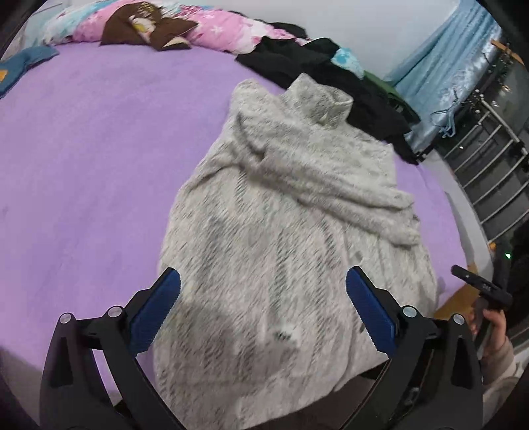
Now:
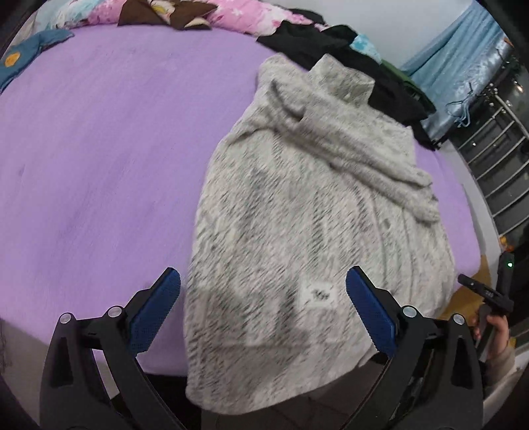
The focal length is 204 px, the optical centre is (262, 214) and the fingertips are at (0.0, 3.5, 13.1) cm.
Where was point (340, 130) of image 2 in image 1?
[306, 165]
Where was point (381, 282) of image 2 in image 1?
[351, 316]
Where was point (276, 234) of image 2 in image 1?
[235, 281]
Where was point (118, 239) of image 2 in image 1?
[92, 285]
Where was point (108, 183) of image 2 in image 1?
[80, 229]
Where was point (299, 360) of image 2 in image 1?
[264, 392]
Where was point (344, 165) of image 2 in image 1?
[312, 201]
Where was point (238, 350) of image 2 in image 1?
[203, 385]
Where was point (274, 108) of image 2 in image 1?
[239, 144]
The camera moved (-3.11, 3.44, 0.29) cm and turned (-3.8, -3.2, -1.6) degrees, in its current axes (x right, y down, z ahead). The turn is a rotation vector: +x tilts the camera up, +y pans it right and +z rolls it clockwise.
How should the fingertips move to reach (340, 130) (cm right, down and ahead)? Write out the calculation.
Match in image 1: (306, 165)
Lens distortion: too large to triangulate
Estimated depth ≈ 23.5 cm
Right of the camera ≈ 10.2 cm
Down from the camera ≈ -11.0 cm
From the fingertips = (right, down, depth) − fingertips = (10.2, -11.0, 23.5) − (0.0, 3.5, 13.1) = (10.2, -14.5, 10.4) cm
Between the fingers? no
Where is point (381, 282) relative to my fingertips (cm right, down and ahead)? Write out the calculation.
Match in image 1: (351, 316)
Lens distortion: too large to triangulate
Estimated depth ≈ 22.4 cm
Right of the camera ≈ 15.8 cm
Down from the camera ≈ 9.0 cm
From the fingertips = (right, down, depth) − fingertips = (15.8, 9.0, 22.4) − (0.0, 3.5, 13.1) = (15.8, 5.5, 9.3) cm
Between the fingers? no
